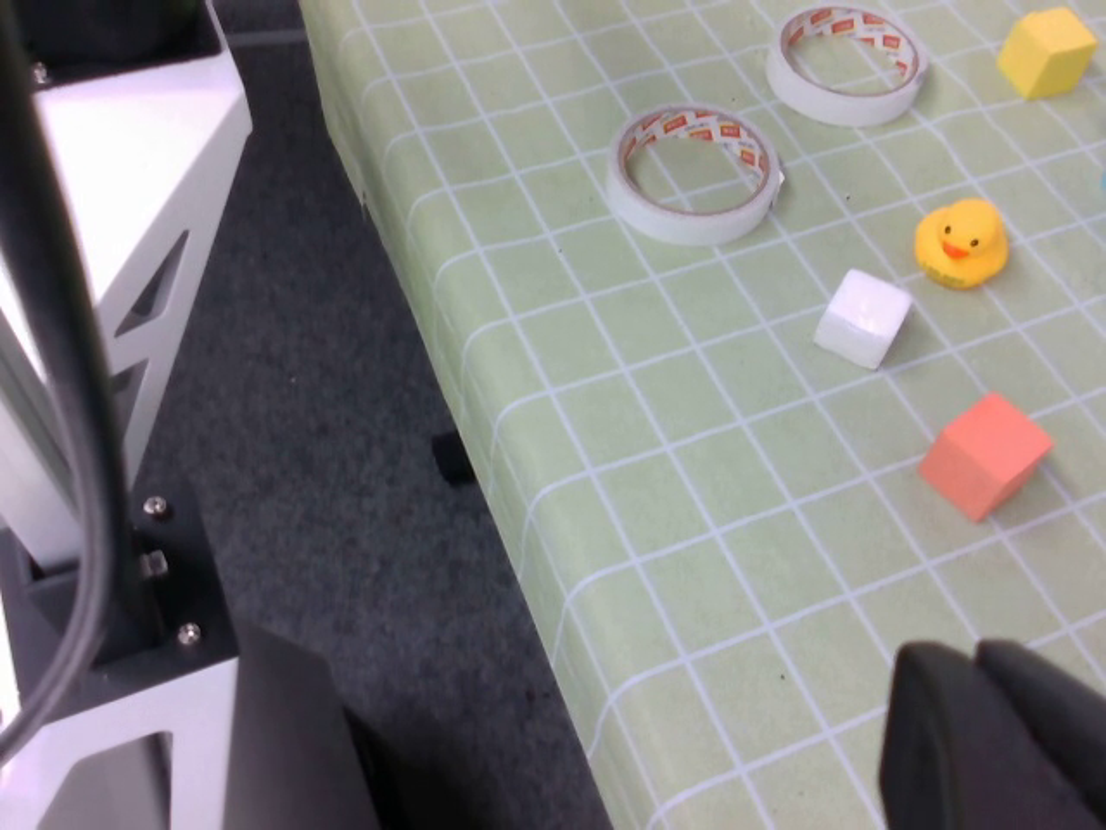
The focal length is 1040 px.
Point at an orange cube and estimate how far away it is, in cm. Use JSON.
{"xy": [985, 452], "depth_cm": 45.9}
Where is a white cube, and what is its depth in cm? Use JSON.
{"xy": [864, 317], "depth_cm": 50.7}
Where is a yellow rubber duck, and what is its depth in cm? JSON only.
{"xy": [963, 241], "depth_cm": 52.9}
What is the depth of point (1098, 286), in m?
0.56
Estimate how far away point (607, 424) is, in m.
0.50
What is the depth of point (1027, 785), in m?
0.08
